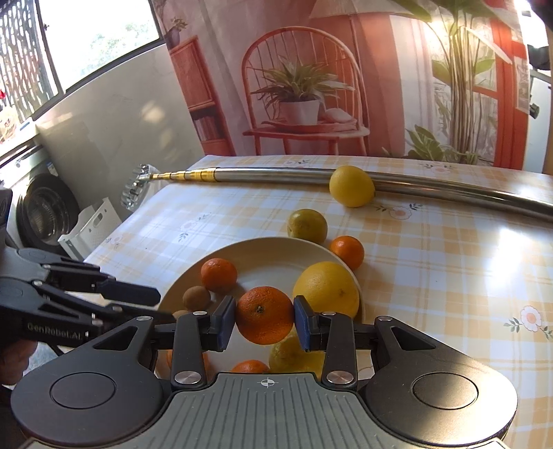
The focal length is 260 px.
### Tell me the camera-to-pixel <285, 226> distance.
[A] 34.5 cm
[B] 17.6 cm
A

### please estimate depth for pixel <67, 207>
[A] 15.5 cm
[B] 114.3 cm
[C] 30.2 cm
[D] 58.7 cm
B

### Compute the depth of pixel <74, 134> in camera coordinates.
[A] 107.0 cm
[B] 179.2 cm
A

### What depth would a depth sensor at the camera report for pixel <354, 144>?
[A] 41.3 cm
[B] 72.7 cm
B

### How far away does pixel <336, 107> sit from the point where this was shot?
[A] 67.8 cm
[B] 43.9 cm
A

